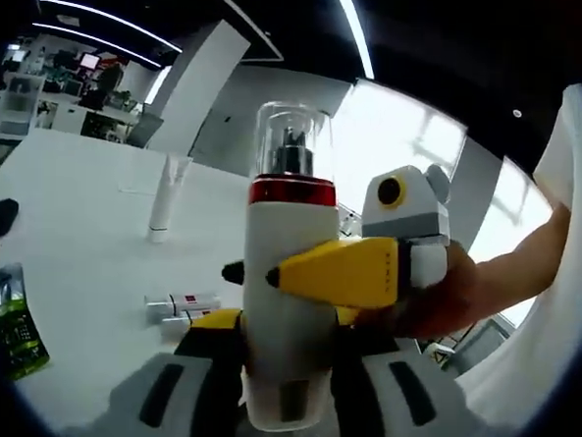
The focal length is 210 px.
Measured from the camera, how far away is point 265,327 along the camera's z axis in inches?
2.88

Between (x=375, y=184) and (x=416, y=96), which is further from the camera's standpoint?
(x=416, y=96)

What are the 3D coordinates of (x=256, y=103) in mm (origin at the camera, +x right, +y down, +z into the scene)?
(-554, -1867, 2979)

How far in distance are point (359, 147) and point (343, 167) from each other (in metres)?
0.332

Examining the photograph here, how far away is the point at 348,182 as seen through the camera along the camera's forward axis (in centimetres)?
249.1

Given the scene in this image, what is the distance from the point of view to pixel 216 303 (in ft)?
0.928

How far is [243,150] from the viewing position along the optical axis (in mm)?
3012

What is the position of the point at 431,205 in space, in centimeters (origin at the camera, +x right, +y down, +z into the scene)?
(10.7, -0.9, 13.1)

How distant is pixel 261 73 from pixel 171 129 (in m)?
1.887

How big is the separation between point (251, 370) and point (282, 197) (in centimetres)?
7.9

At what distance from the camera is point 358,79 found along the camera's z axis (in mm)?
2382

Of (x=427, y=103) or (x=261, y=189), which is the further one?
(x=427, y=103)

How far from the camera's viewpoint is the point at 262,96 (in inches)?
116.21

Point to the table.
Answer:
[78, 233]

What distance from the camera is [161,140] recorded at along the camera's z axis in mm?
2278

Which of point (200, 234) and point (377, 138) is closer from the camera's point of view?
point (200, 234)

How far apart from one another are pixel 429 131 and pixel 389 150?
64.8 cm

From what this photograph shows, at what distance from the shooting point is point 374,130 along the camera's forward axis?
2338 mm
